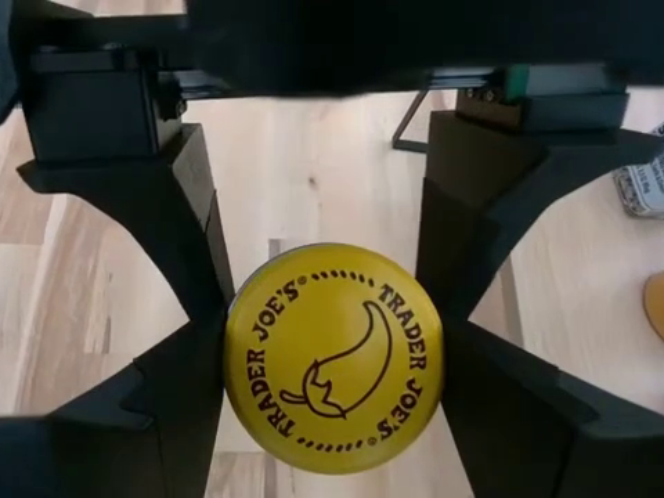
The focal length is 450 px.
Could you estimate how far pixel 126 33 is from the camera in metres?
0.087

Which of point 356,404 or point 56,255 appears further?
point 56,255

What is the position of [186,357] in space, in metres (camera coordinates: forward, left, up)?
(0.074, 0.025, -0.019)

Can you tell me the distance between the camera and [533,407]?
0.070 meters

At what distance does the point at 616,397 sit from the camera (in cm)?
7.0

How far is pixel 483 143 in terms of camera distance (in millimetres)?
110

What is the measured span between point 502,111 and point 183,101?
0.245ft

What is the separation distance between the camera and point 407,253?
1.329ft

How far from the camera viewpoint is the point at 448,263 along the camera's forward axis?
0.121 metres

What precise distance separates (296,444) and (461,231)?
6.4cm

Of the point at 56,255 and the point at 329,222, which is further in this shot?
the point at 329,222

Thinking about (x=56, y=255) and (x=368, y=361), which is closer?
(x=368, y=361)

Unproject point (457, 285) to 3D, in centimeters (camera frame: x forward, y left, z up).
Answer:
(11.8, -3.2, -0.9)

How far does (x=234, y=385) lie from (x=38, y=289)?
0.305m

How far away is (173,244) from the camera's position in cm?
10.0

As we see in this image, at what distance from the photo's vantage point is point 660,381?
241 millimetres
